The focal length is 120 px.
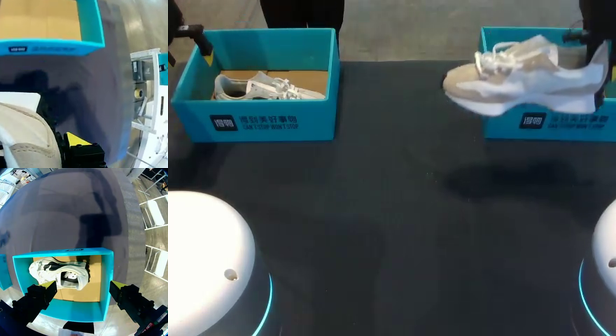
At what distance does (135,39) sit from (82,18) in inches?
75.85

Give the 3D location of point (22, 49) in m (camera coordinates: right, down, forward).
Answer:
(-0.176, -0.106, 0.303)

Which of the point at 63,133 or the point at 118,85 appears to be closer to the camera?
the point at 63,133

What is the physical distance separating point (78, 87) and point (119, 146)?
0.466m

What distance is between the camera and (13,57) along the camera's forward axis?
34.9 centimetres

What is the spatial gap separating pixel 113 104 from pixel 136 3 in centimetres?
287.0

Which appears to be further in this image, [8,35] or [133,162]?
[133,162]

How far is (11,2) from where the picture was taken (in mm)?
324

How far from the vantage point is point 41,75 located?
15.79 inches

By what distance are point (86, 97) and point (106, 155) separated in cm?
37.8

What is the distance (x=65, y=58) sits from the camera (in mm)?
446

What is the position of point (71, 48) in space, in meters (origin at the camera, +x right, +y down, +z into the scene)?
(-0.038, -0.113, 0.364)

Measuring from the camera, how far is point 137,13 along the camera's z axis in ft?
7.062

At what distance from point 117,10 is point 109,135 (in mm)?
717

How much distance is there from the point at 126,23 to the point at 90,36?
1.921 meters

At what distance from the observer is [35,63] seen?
1.278 feet

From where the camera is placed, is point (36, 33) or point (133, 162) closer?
point (36, 33)

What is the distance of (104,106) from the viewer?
1.793 ft

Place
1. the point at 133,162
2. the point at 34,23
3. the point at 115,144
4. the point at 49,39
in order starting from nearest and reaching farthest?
the point at 49,39 < the point at 34,23 < the point at 115,144 < the point at 133,162

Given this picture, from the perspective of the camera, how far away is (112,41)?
1.879 ft

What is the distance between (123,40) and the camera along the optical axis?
619mm

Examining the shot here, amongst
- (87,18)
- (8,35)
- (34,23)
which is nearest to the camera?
(8,35)

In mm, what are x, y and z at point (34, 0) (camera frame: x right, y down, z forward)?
(-182, -352, 370)
